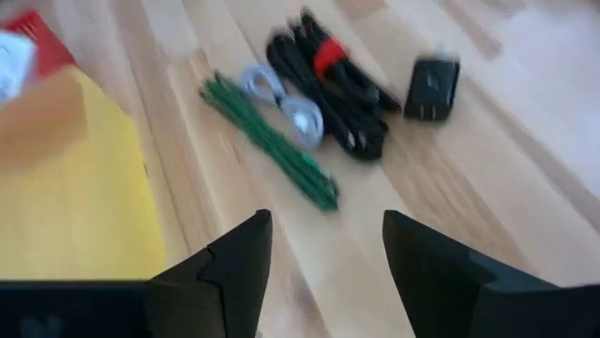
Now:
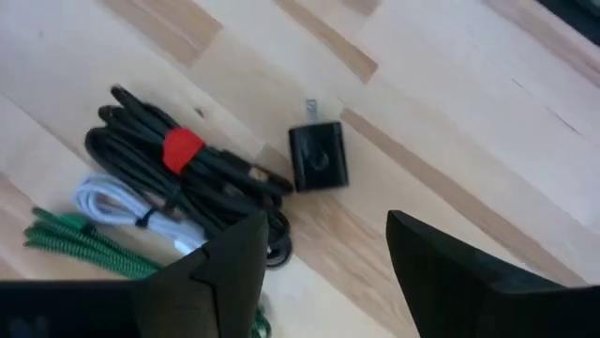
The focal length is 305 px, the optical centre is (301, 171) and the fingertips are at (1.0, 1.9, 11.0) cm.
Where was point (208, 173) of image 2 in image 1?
[340, 76]
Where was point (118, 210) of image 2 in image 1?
[264, 91]
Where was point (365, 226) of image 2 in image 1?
[451, 165]
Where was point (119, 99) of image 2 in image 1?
[303, 21]
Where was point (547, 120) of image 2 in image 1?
out of view
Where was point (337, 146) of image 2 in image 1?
[451, 80]
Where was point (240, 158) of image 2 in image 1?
[367, 77]
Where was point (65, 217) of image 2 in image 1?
[229, 85]
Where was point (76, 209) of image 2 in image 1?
[239, 82]
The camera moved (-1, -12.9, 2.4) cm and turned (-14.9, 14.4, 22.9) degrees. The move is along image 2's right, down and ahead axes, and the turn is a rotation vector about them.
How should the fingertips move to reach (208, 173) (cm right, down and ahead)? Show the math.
Match in image 1: (340, 76)
Lens distortion: small
Corrected for the turn = (340, 76) rotated by (14.9, -14.4, -22.9) degrees = (201, -15)
Disparity in y = -15 - 173 = -188 px
Pixels from centre = -15 - 171 = -186 px
Depth = (focal length · move down - pixels from centre · move ahead) / disparity = (305 · (-12.9) - (-186) · 2.4) / (-188) = (-3934.5 - (-446.4)) / (-188) = -3488.1 / (-188) = 18.6 cm
Right of the camera = (x - centre x) · depth / focal length = (208 - 301) · 18.6 / 305 = -5.7 cm
Down from the camera = (y - centre y) · depth / focal length = (173 - 171) · 18.6 / 305 = 0.1 cm
Offset = (right, down, depth) - fingertips = (-5.7, 0.1, 18.6) - (1.0, 1.9, 11.0) = (-6.7, -1.8, 7.6) cm
Between the fingers? no
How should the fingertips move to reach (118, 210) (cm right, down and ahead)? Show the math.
Match in image 1: (264, 91)
Lens distortion: small
Corrected for the turn = (264, 91) rotated by (14.9, -14.4, -22.9) degrees = (122, 32)
Disparity in y = 32 - 210 = -178 px
Pixels from centre = 32 - 171 = -139 px
Depth = (focal length · move down - pixels from centre · move ahead) / disparity = (305 · (-12.9) - (-139) · 2.4) / (-178) = (-3934.5 - (-333.6)) / (-178) = -3600.9 / (-178) = 20.2 cm
Right of the camera ≈ -12.3 cm
Down from the camera ≈ 2.6 cm
Offset = (right, down, depth) - fingertips = (-12.3, 2.6, 20.2) - (1.0, 1.9, 11.0) = (-13.3, 0.7, 9.2) cm
Between the fingers? no
